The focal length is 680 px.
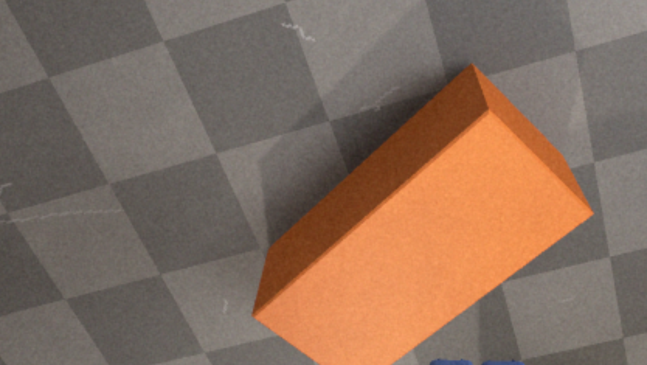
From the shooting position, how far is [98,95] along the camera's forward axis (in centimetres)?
16.2

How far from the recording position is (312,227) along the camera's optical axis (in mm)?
162

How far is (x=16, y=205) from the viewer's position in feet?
0.59

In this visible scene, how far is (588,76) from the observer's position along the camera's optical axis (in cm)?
15.1

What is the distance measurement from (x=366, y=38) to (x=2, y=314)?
13.0cm

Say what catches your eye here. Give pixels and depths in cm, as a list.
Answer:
- block [418,232]: 14.1 cm

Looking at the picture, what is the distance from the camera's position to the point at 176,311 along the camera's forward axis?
192 mm

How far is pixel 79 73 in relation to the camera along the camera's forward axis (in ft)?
0.53

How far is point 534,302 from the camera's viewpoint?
18.2 centimetres

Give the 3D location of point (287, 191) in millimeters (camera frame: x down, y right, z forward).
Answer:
(2, -9, 171)

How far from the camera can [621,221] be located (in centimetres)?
16.8

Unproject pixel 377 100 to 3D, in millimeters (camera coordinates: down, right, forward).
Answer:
(-19, 13, 158)
